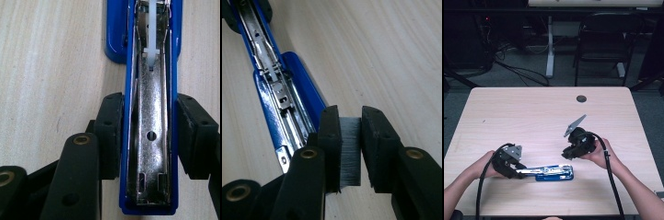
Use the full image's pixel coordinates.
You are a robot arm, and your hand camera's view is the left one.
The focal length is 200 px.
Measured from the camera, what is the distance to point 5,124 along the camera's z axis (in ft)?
0.401

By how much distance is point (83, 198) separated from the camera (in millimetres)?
50

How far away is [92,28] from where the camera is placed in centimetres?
13.7

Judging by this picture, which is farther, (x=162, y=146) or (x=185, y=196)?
(x=185, y=196)

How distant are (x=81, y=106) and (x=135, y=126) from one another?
0.049 meters

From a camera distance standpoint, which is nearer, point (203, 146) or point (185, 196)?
point (203, 146)

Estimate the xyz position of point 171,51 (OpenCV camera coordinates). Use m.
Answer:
(0.029, -0.027, 0.089)

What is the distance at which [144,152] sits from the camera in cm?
8.3

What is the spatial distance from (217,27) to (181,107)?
9.9 centimetres

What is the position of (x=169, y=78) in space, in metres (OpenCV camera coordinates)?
(0.027, -0.014, 0.088)

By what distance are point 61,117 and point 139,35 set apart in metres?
0.066

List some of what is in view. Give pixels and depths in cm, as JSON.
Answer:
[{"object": "stapler", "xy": [150, 86], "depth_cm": 8.9}]

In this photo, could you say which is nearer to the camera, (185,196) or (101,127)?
(101,127)

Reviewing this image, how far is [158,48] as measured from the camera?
0.300 feet

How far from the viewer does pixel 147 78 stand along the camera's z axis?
9.0 cm

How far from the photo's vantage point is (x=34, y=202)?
64 millimetres

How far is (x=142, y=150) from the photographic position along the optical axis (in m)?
0.083

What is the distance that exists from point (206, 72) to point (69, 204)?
0.123m
